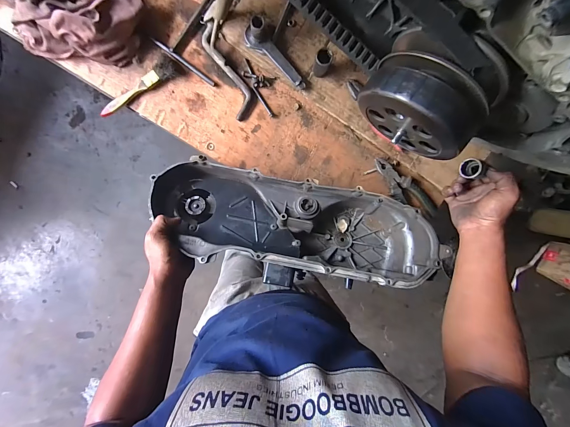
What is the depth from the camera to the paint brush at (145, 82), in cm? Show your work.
Opposite edges: (104, 116), (171, 57)
True size across the view ~ 16.1 cm
Apparent size = sqrt((171 - 104)**2 + (116 - 57)**2) = 89 px
Focal length ~ 270 px
Distance from the camera = focal length * true size / apparent size = 270 * 16.1 / 89 = 48.8 cm
